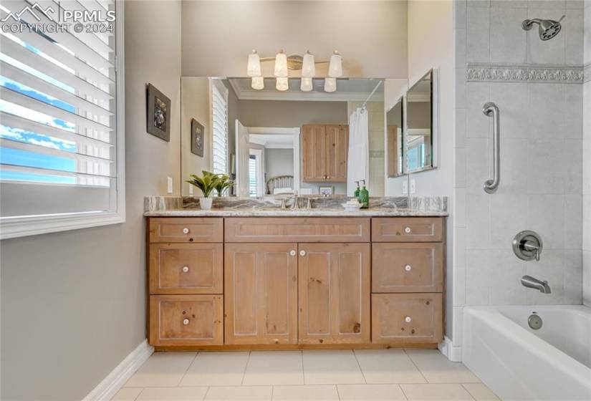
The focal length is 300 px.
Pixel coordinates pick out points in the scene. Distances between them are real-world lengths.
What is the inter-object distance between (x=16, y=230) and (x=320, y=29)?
2.37 m

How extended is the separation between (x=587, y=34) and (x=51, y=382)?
10.5ft

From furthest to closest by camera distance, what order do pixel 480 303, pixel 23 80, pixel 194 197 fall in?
1. pixel 194 197
2. pixel 480 303
3. pixel 23 80

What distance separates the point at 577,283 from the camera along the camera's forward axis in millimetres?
1816

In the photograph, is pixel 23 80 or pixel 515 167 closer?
pixel 23 80

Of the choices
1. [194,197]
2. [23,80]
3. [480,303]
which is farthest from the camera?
[194,197]

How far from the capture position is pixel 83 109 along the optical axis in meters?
1.29

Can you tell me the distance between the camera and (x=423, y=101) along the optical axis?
2100mm

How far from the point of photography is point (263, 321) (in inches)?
71.9

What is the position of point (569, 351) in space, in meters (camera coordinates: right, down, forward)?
(1.47, 0.81, 1.62)

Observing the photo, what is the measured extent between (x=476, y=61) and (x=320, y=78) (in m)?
1.10

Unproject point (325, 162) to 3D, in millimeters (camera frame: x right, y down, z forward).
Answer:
(244, -305, 2441)

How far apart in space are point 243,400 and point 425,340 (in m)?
1.12

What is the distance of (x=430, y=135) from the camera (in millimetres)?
2018

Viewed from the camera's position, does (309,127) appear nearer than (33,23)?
No

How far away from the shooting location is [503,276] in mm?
1795

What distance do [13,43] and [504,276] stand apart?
2.49 meters

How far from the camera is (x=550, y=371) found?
3.79 ft

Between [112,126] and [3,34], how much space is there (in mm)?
579

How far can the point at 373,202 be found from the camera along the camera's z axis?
2410 millimetres

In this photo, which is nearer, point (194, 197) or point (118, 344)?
point (118, 344)

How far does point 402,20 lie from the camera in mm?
2453

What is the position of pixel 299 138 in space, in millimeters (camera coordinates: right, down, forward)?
(29, -502, 2443)
